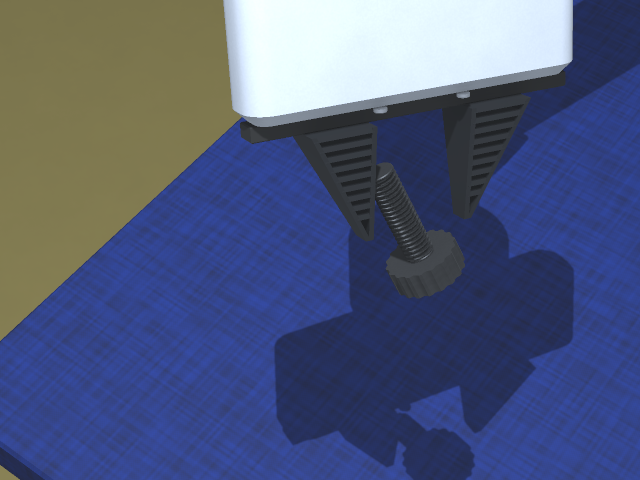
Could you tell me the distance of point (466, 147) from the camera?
485 mm

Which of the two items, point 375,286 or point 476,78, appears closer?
point 476,78

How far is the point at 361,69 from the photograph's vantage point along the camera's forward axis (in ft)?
1.477

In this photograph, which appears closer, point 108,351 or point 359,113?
point 359,113

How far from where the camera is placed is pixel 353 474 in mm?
646

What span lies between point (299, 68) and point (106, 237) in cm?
138.2

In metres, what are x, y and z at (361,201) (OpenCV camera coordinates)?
(0.015, -0.014, 0.477)

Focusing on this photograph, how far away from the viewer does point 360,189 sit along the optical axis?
0.477 meters

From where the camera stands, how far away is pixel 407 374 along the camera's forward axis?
68.3 cm

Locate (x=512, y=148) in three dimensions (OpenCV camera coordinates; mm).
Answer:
(115, -55, 784)

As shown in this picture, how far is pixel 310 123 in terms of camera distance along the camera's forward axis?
457 millimetres

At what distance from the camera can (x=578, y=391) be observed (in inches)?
26.61

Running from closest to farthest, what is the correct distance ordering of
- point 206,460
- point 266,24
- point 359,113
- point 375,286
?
point 266,24 < point 359,113 < point 206,460 < point 375,286

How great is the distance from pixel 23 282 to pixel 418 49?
1.361 m

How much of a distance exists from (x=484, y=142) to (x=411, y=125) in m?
0.312

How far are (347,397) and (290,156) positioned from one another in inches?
6.75

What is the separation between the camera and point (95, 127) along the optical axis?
6.305 ft
